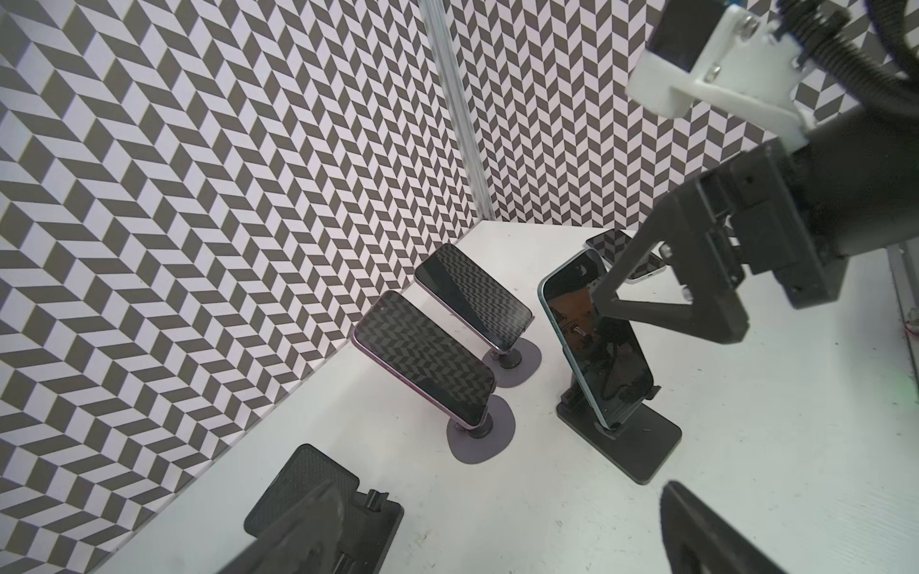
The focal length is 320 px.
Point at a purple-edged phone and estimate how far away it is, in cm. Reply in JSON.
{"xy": [397, 336], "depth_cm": 30.5}
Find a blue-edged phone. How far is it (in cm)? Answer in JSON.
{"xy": [598, 339], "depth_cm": 28.3}
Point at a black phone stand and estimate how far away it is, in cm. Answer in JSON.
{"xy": [639, 445], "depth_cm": 32.0}
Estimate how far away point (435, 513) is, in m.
0.327
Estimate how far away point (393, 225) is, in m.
0.652
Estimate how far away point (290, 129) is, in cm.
48.0
